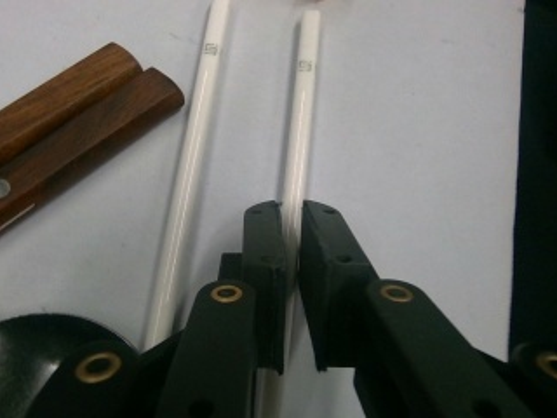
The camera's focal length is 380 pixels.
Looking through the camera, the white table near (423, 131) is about fourteen centimetres away.
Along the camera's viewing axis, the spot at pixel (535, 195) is twenty-one centimetres out.
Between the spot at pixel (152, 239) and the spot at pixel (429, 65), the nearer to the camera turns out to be the spot at pixel (152, 239).
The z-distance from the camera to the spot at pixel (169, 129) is twelve centimetres.
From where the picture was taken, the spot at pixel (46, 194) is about ten centimetres away.
